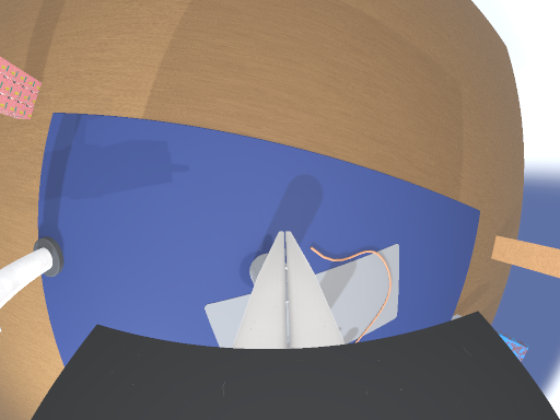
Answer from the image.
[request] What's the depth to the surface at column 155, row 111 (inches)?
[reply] 36.4in
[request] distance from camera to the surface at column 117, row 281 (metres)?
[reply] 0.386m
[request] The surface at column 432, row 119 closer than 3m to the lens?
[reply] yes
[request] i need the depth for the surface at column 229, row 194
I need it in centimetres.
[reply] 44.0cm
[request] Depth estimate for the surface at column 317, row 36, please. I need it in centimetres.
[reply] 111.0cm
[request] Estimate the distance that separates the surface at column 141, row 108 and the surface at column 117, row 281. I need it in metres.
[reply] 0.886m
